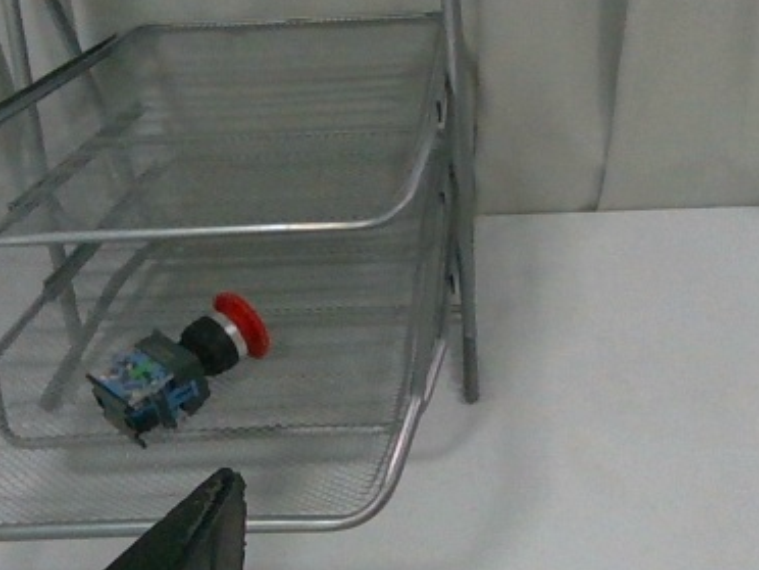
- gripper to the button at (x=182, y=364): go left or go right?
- Left.
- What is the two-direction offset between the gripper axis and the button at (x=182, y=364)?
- 0.144 m left and 0.145 m down.
